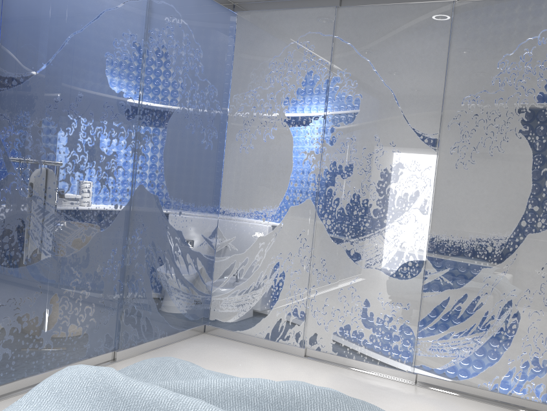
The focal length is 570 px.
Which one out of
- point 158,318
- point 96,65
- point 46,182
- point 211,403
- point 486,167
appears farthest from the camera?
point 158,318

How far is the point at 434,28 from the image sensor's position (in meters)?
3.99

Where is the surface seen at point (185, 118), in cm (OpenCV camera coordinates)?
(-66, -65, 432)

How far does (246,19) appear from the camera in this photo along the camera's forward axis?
467cm

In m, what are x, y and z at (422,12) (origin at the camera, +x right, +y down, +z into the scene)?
(1.05, -1.35, 4.03)

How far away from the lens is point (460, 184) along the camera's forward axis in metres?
3.93

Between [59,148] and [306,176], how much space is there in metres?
1.85

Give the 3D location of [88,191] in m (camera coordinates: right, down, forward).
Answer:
(-1.15, -0.08, 3.57)

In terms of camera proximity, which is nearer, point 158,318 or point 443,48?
point 443,48

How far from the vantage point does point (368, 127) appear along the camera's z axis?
4.21m

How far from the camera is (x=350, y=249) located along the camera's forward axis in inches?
168

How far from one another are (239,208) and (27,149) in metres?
1.90

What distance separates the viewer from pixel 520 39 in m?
3.75

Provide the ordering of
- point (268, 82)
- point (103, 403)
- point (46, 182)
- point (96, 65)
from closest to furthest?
point (103, 403), point (46, 182), point (96, 65), point (268, 82)

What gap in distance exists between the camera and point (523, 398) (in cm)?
373

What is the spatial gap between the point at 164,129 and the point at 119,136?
44cm

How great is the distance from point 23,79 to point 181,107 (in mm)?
1344

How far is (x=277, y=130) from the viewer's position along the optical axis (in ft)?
14.9

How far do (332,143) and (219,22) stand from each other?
1.33m

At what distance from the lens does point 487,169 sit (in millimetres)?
3841

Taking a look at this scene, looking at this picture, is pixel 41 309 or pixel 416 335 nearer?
pixel 41 309

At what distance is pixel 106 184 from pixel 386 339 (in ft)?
7.32

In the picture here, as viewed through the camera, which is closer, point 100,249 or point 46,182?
point 46,182
